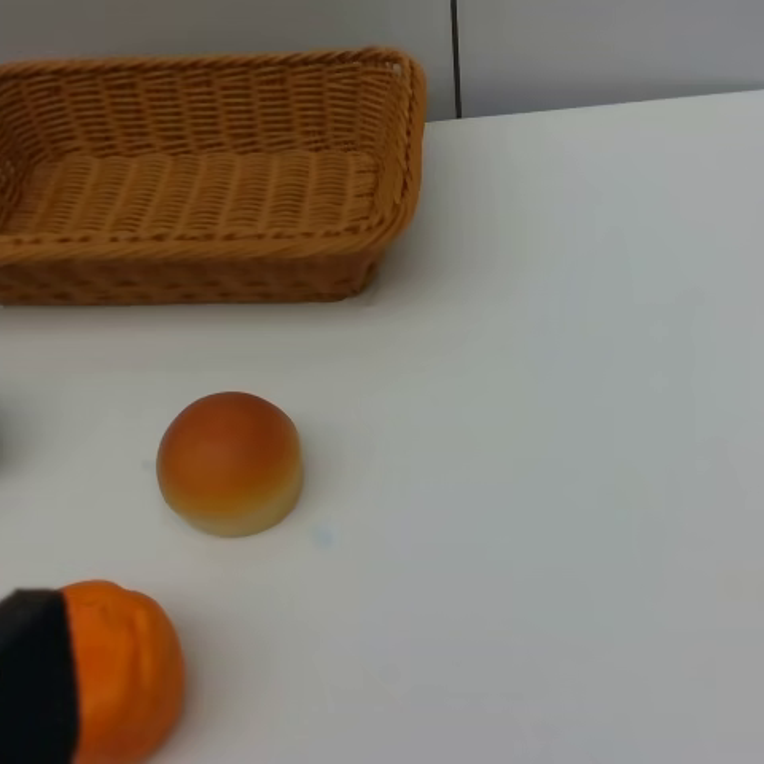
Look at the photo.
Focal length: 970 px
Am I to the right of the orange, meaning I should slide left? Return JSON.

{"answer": true}

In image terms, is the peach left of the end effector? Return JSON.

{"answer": true}

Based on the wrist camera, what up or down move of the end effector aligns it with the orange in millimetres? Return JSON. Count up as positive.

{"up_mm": -152}

